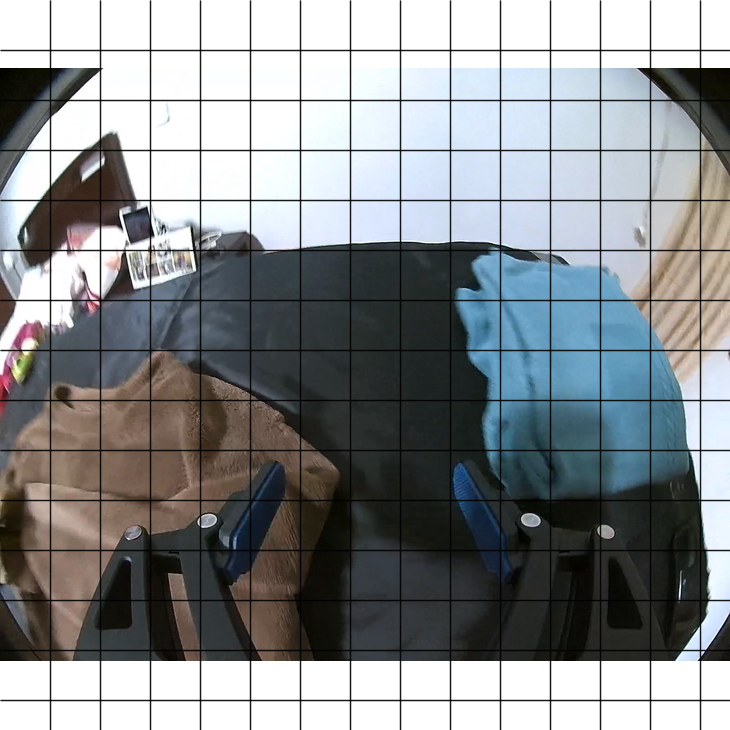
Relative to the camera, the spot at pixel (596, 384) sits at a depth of 16 centimetres.
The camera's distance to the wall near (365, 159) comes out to 58 centimetres.
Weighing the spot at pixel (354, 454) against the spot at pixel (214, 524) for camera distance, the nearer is the spot at pixel (214, 524).
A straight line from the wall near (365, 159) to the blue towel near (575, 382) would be 74 centimetres long.
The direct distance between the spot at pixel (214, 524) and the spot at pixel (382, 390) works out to 17 centimetres.
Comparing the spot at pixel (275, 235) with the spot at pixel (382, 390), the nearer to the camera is the spot at pixel (382, 390).
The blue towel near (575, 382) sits 16 centimetres from the camera.
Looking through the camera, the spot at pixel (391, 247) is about 35 centimetres away.
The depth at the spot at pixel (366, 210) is 71 centimetres.
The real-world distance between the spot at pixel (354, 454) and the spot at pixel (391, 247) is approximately 28 centimetres.
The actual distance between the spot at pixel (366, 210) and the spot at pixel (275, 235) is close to 31 centimetres.
